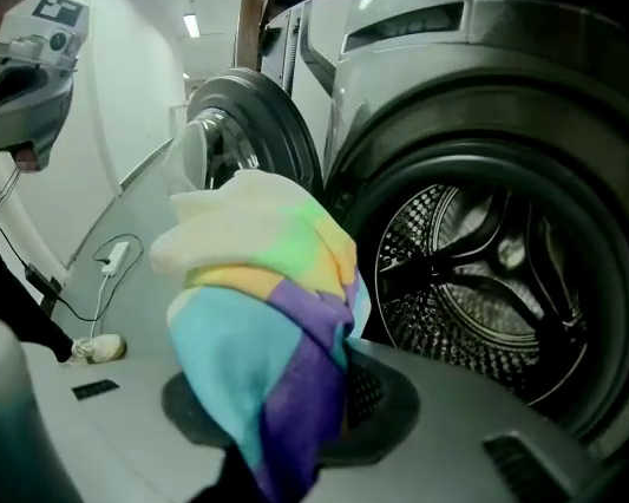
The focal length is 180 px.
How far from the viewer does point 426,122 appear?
118 millimetres

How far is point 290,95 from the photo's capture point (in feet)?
1.546

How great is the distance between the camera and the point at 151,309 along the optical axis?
52.5 cm

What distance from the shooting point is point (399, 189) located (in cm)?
18.1

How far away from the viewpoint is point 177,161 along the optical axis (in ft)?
0.907

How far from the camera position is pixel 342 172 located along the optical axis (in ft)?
0.806

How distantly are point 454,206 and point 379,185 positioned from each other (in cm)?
45.9

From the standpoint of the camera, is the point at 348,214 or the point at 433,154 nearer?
the point at 433,154

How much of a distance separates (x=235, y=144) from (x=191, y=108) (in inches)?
8.89

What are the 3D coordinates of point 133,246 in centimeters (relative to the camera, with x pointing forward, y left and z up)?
(70.2, 98.9, 2.5)

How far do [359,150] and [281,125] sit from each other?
0.376ft

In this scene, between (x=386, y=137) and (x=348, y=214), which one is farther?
(x=348, y=214)

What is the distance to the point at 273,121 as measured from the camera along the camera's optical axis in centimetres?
21.7

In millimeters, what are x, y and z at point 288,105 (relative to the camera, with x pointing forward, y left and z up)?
(208, 32, 206)

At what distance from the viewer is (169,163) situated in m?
0.297

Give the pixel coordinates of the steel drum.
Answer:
(483, 267)

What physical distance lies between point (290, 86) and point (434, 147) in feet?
1.931

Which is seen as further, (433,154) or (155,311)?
(155,311)
